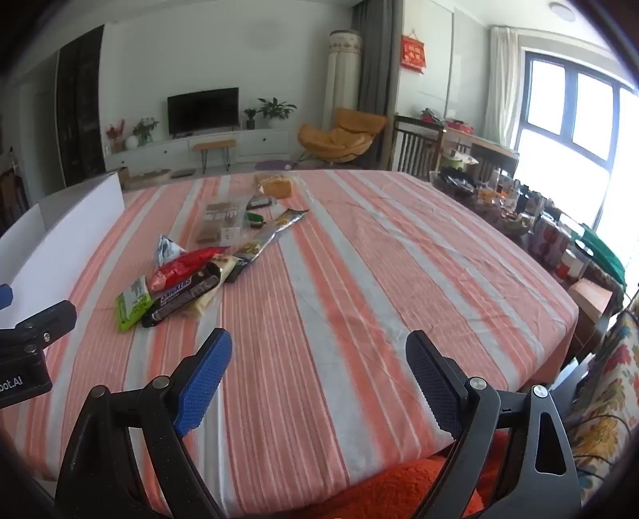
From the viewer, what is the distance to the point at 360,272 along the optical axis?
32.3cm

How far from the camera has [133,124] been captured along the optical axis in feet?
6.630

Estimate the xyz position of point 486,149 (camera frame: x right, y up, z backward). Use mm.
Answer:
(2117, 1431, -2276)

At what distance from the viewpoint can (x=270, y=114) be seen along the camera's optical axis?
2.469m

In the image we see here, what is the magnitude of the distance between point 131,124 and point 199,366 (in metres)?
3.416

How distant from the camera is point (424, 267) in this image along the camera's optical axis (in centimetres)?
34.2

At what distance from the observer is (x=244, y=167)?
2.503 metres

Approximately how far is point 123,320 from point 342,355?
23.9cm

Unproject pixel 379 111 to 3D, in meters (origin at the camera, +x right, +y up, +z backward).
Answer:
(0.678, 1.642, -2.217)

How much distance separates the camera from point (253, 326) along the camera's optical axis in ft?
0.787

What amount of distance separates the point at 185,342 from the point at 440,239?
0.436 metres

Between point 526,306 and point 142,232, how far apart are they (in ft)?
2.215

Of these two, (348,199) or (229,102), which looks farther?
(229,102)

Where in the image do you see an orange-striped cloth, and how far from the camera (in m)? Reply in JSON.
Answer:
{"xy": [360, 260], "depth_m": 0.346}

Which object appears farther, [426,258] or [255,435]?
[426,258]

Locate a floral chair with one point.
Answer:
[607,399]

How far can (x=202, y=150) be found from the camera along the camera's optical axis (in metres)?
2.372

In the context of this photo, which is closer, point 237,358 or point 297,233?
point 237,358

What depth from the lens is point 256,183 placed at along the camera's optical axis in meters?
0.479
